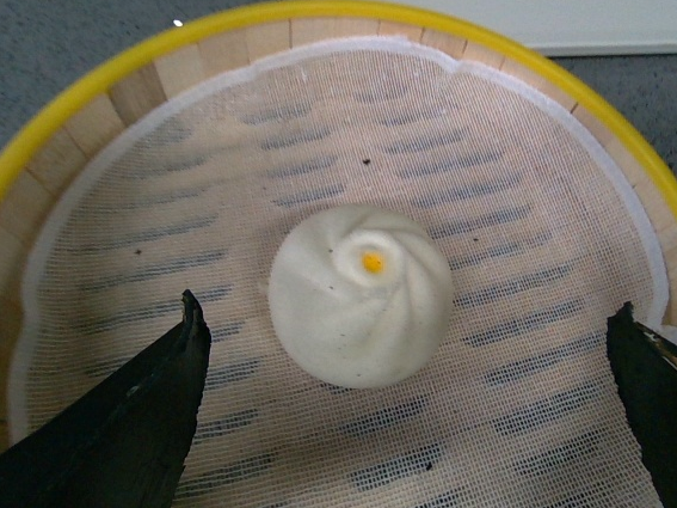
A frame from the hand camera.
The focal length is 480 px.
What vertical offset, in the gripper frame, lies between the steamer basket at pixel (20, 188) and the gripper's approach axis? Roughly 0.5 in up.
